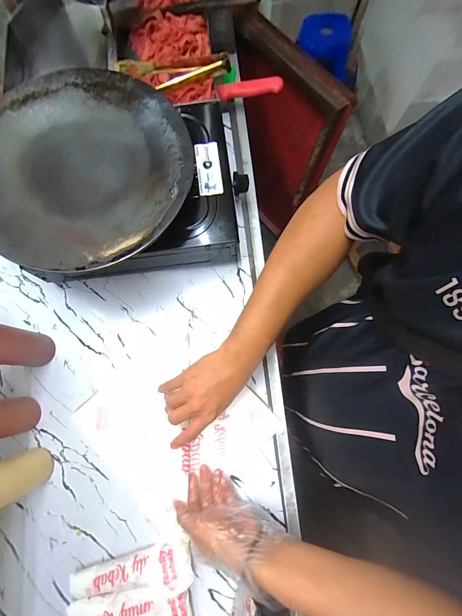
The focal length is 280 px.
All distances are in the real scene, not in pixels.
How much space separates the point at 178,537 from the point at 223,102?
779mm

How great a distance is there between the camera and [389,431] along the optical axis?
0.873ft

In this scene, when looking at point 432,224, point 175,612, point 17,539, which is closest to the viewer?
point 432,224

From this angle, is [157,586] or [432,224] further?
[157,586]

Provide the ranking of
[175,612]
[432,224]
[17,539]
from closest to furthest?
[432,224] < [175,612] < [17,539]

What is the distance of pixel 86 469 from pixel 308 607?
359 mm

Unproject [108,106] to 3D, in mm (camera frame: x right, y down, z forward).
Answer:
(-194, -311, 439)

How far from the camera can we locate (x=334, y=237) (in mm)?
349

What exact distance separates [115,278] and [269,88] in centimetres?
48.1

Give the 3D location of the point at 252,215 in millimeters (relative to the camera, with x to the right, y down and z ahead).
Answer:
(38, -175, 548)

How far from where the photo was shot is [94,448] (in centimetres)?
43.5

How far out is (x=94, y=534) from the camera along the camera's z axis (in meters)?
0.400

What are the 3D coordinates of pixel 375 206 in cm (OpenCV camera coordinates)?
(14.7, -10.3, 30.1)

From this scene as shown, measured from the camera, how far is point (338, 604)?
0.282 metres

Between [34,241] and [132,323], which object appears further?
[132,323]

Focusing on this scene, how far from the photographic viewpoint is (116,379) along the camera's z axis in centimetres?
46.5

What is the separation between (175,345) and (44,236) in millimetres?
253

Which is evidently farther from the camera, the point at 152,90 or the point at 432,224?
the point at 152,90

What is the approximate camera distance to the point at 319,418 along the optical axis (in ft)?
1.236

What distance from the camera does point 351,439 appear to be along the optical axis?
0.307 metres

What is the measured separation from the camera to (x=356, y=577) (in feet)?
0.968

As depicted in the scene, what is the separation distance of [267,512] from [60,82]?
0.750m

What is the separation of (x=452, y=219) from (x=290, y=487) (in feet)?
1.369
